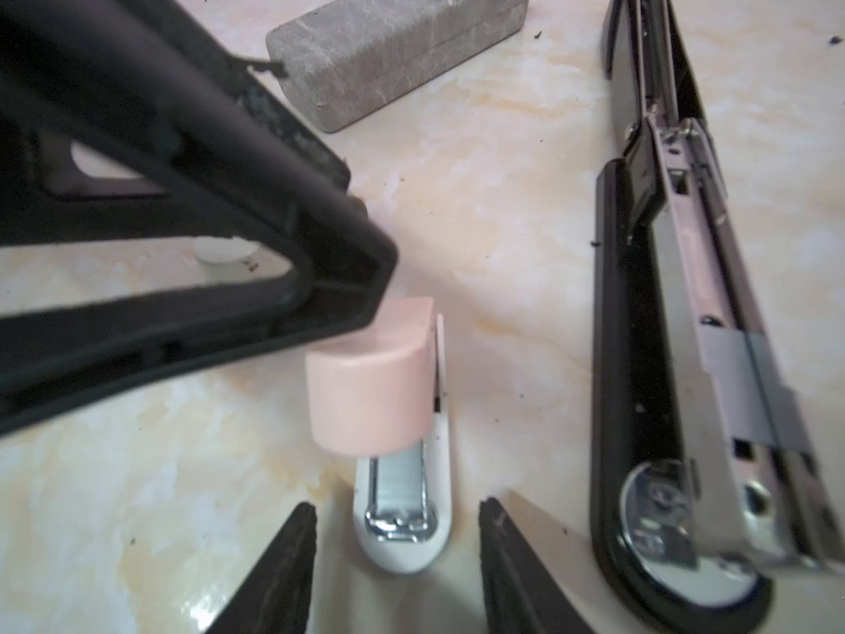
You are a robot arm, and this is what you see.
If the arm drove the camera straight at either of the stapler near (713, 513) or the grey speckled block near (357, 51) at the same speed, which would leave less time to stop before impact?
the stapler

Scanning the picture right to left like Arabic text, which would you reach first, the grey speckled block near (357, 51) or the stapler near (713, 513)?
the stapler

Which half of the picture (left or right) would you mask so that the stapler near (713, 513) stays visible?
left

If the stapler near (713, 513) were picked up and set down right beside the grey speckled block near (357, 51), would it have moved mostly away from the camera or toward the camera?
away from the camera

